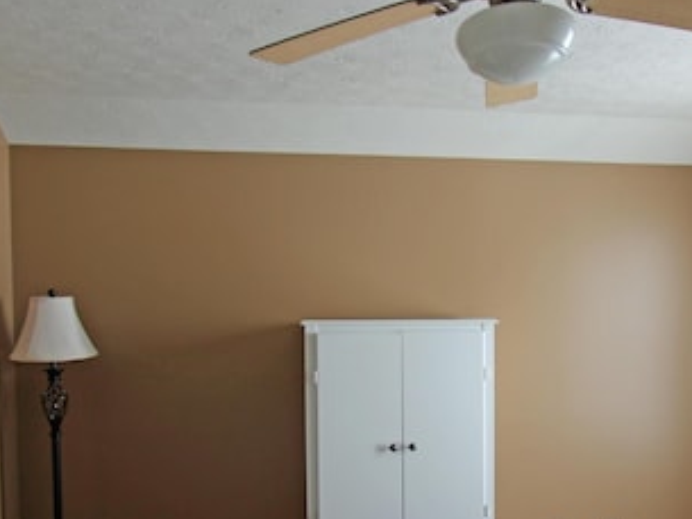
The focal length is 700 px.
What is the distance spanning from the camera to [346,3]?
2216mm

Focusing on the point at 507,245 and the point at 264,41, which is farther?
the point at 507,245

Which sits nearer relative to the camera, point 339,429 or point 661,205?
point 339,429

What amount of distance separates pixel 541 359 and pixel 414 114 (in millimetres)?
1361

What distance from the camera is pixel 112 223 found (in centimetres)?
344

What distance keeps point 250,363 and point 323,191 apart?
35.4 inches

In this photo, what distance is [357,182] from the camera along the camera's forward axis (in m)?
3.50

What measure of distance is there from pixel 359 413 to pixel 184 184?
1365 millimetres

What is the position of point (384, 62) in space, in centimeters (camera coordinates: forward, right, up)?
(272, 16, 73)

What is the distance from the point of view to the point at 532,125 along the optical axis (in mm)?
3410

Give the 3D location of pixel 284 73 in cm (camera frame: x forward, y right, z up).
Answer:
(290, -22, 72)

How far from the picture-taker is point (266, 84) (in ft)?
9.95

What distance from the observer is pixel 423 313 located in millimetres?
3466

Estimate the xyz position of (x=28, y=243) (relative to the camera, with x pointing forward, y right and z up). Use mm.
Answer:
(3422, -1421, 56)

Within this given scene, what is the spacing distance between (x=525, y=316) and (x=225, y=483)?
5.51 feet

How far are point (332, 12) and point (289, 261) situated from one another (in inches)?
56.0

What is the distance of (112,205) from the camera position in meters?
3.44

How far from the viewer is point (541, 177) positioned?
3.55 metres

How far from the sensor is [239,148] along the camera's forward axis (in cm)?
346

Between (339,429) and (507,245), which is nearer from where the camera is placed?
(339,429)

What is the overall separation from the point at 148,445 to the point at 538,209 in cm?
222
